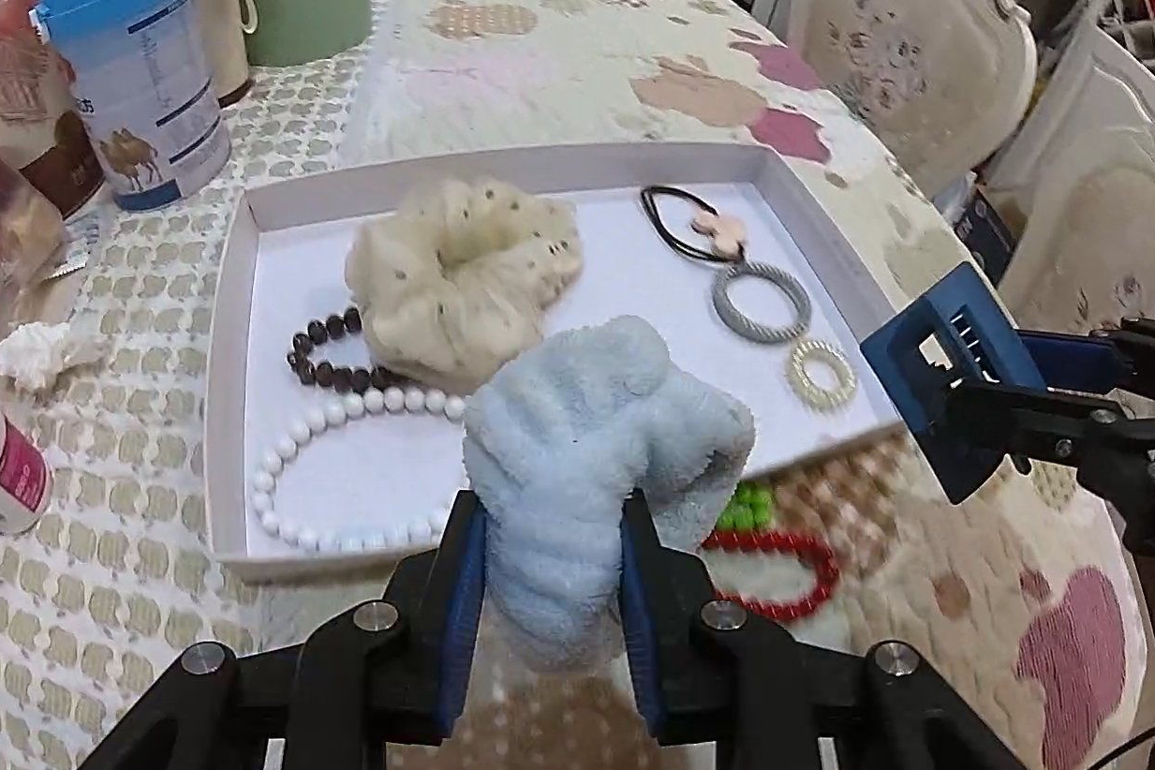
Question: Grasp planning: width of the cream scrunchie located at 450,282?
Answer: My estimate is 9.1 centimeters.

Question: In this image, which is closer: the fluffy light-blue scrunchie located at 590,417 or the cream scrunchie located at 450,282?
Answer: The closer one is the fluffy light-blue scrunchie.

